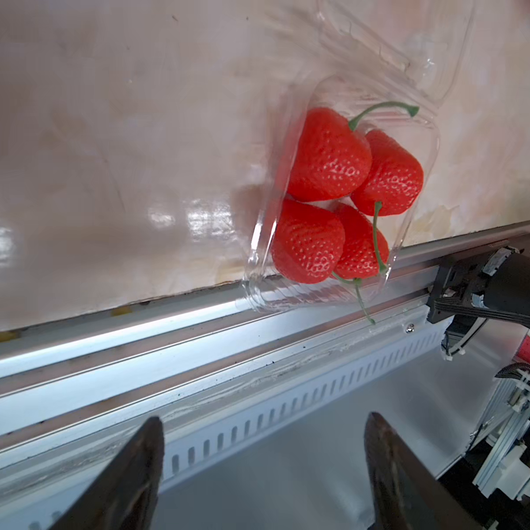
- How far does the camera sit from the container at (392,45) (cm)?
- 15.7 cm
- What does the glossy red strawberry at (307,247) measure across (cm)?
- 3.2 cm
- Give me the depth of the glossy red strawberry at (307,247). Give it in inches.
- 5.3 in
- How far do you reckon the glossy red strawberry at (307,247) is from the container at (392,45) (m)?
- 0.115 m
